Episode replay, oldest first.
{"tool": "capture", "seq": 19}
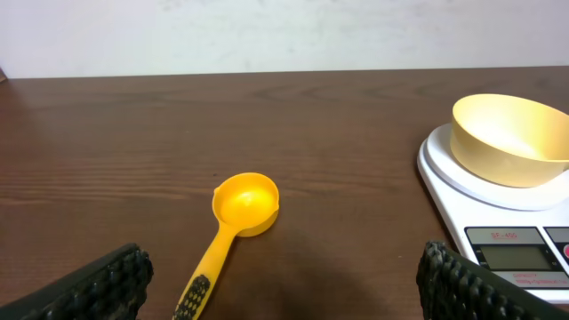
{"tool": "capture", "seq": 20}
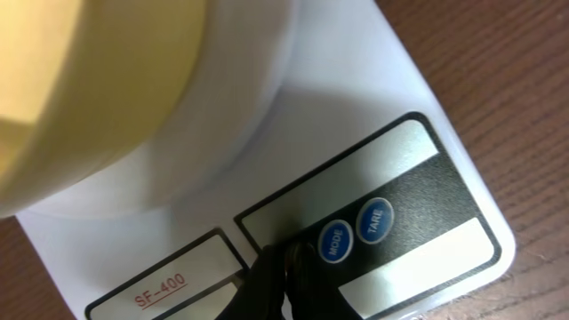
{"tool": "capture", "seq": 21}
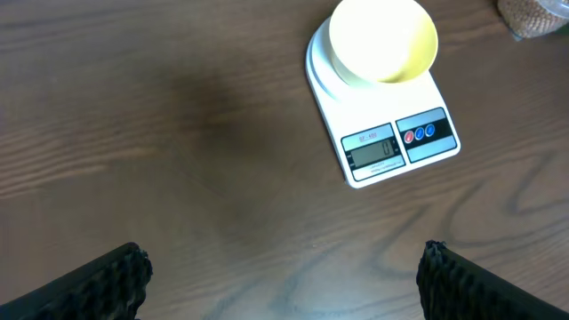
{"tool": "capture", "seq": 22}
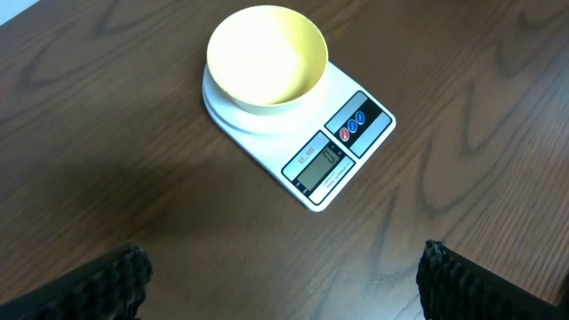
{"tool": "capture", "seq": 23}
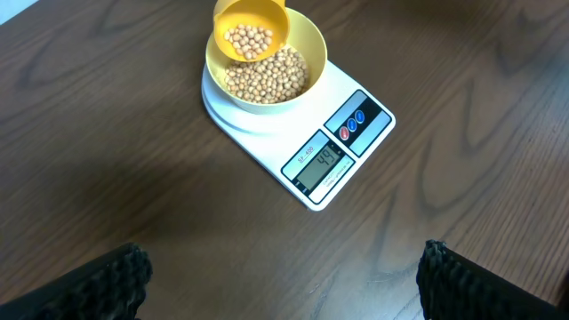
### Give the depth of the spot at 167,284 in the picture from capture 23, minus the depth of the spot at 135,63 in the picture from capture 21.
-8.6cm

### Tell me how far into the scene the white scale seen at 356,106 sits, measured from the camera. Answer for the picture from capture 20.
8.4cm

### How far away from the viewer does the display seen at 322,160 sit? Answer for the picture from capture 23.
31.7cm

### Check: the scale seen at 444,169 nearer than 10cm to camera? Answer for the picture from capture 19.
no

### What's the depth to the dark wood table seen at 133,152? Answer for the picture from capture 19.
38.6cm

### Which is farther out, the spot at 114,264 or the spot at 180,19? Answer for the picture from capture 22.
the spot at 180,19

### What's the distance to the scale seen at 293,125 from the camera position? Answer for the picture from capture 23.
32.1cm

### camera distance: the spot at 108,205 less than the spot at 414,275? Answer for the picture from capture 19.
no

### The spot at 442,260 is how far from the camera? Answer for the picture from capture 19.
8.4cm

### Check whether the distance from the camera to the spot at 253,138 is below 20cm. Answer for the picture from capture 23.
no

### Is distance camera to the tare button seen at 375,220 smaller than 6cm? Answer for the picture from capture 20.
no

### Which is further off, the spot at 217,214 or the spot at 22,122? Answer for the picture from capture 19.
the spot at 22,122

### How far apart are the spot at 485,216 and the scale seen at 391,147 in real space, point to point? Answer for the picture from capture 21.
14.5cm

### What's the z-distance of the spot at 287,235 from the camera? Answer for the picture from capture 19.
28.1cm

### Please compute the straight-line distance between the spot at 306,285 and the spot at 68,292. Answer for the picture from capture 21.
28.8cm

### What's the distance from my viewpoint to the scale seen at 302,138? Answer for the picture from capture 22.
32.3cm

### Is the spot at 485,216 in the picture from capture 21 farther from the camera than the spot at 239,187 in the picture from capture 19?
yes

